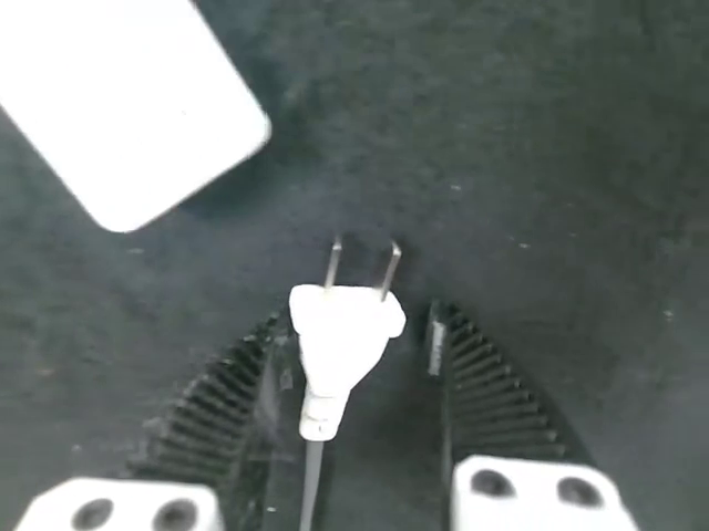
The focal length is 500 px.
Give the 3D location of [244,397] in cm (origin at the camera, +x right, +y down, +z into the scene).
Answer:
(-2.0, 2.7, 9.6)

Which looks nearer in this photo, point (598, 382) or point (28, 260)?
point (28, 260)

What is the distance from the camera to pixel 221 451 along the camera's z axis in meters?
0.087

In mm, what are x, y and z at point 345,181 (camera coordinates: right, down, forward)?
(-1, -16, 104)

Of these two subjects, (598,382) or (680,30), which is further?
(598,382)

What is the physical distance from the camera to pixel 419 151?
0.103m

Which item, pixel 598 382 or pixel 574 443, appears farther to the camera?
pixel 598 382

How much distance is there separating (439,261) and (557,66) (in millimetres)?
46

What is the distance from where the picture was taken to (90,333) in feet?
0.365

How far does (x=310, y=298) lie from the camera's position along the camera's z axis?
0.115 metres

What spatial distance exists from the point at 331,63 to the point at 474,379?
0.221ft

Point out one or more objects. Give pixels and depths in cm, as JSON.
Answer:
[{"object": "two-prong plug", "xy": [340, 332], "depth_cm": 11.7}]

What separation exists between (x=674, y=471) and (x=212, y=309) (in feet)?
0.484

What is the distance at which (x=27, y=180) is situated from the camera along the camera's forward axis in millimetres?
97

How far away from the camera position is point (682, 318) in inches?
5.10

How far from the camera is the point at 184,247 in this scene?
10.6 centimetres

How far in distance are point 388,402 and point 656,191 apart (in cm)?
8.0

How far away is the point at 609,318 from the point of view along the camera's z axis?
0.127 m
